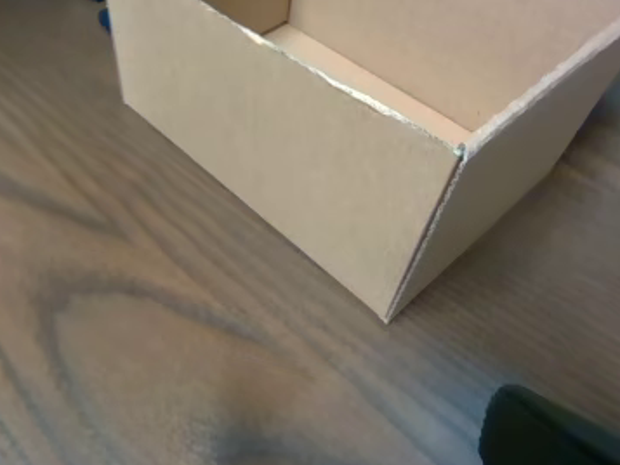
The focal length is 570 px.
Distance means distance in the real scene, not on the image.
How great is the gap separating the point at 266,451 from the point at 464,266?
0.408 ft

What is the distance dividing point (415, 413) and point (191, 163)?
160 millimetres

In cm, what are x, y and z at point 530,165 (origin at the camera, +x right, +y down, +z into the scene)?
(9.3, -2.9, 26.0)

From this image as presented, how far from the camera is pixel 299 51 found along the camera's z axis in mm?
350

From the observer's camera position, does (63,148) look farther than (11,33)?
No

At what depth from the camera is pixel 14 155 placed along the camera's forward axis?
27.8 cm

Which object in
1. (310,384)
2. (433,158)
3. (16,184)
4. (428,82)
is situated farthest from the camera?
(428,82)

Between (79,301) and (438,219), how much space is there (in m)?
0.149

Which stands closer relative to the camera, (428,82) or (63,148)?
(63,148)

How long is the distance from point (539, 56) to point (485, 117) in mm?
43

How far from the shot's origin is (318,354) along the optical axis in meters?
0.233

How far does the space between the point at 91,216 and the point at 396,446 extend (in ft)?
0.550

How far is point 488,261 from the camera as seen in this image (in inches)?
10.81

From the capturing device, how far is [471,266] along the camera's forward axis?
10.67 inches

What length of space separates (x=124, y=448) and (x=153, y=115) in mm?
172

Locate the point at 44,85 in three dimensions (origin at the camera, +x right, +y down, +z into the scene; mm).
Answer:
(-158, -88, 315)

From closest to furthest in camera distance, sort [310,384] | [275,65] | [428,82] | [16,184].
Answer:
[275,65] → [310,384] → [16,184] → [428,82]

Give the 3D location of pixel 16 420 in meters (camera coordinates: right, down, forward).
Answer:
(-0.110, 0.072, 0.197)

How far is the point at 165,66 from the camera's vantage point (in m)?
0.254

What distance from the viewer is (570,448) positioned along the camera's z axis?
3.16 inches

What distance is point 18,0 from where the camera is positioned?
36.6 cm

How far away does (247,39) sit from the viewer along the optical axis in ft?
0.667

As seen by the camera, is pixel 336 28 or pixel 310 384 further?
pixel 336 28
